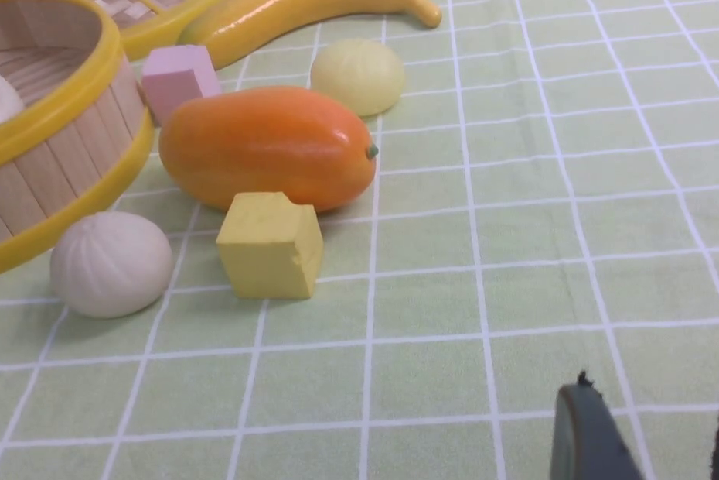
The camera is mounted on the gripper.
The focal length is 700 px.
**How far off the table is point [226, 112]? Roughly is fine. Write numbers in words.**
five centimetres

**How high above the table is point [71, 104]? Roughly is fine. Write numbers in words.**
six centimetres

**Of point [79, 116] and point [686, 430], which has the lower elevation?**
point [686, 430]

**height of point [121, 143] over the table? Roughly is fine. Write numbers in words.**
two centimetres

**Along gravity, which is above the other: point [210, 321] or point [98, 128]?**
point [98, 128]

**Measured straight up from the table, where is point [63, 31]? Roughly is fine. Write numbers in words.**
four centimetres

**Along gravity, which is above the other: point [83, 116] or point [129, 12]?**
point [83, 116]

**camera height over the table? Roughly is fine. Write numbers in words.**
twenty-two centimetres

